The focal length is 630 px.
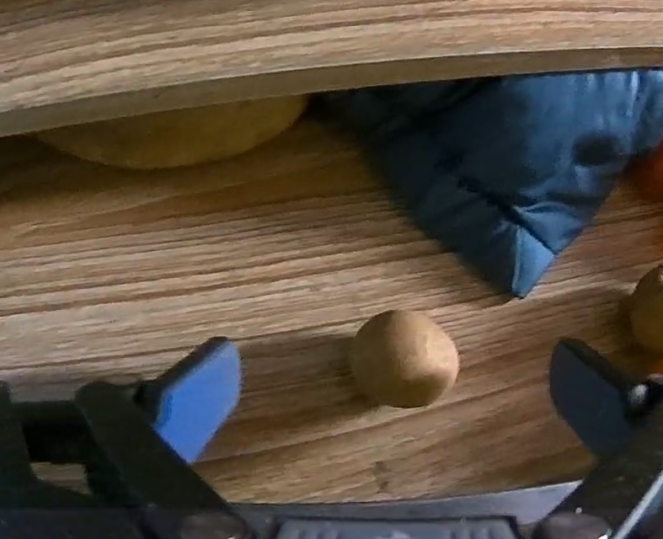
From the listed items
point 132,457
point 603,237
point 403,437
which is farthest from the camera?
point 603,237

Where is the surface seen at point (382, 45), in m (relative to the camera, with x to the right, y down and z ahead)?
(0.011, -0.050, 0.133)

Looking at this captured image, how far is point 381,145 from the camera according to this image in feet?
0.596

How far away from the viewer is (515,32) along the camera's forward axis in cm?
13.6

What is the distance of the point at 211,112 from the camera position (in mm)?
170

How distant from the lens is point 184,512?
0.222ft

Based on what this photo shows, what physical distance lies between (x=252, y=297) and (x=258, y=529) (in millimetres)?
118

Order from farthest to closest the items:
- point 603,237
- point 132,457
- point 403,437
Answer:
point 603,237 > point 403,437 > point 132,457

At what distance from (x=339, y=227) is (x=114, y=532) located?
135 mm

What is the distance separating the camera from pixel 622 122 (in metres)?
0.163

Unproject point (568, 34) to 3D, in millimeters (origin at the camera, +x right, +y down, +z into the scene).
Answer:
(57, -57, 137)

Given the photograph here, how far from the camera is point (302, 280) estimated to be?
0.599 feet

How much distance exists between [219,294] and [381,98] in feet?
0.237

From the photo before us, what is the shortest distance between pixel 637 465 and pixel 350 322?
4.52 inches

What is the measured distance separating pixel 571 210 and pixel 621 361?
0.168ft

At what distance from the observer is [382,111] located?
0.172 metres

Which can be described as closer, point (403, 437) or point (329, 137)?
point (403, 437)

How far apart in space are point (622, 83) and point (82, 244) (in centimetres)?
16.5

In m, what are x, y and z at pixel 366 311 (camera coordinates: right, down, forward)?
(0.010, 0.012, 0.181)

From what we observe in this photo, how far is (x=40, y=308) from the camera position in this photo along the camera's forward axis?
6.87 inches

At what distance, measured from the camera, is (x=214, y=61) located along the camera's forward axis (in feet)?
0.423

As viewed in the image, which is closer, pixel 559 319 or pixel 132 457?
pixel 132 457
